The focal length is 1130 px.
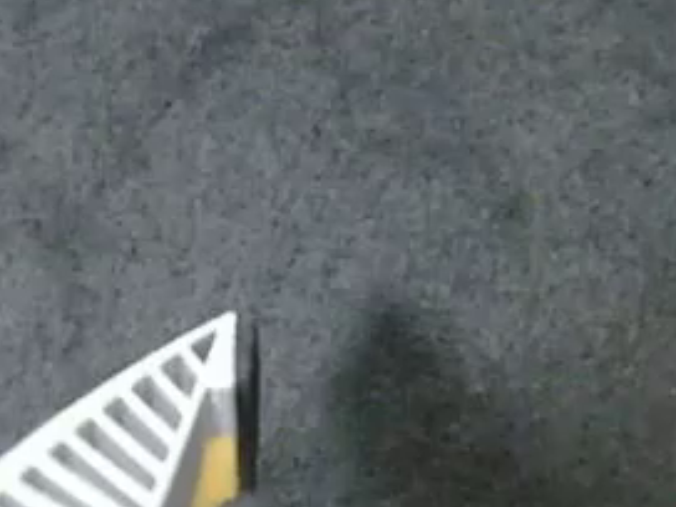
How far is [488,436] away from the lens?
0.135m

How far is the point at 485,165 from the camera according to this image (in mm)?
135

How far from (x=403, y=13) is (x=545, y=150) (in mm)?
24

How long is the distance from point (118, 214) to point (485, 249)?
0.154 ft

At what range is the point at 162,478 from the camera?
0.101 meters

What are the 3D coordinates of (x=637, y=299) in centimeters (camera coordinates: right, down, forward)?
(3.4, 0.5, 13.1)

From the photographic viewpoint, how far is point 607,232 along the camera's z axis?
13.2 centimetres

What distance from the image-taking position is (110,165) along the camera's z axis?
0.145 metres

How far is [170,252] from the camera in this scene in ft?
0.468

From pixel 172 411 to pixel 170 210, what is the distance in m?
0.039

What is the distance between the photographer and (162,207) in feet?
0.469

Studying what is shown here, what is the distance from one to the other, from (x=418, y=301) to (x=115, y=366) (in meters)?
0.040

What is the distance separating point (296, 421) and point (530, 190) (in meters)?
0.040

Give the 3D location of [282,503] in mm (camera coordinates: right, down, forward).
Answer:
(-7, 30, 140)

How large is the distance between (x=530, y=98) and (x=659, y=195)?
0.73 inches

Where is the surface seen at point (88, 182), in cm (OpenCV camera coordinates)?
(-3.2, -0.9, 14.5)

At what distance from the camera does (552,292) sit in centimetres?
13.3

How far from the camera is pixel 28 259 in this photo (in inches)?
5.77
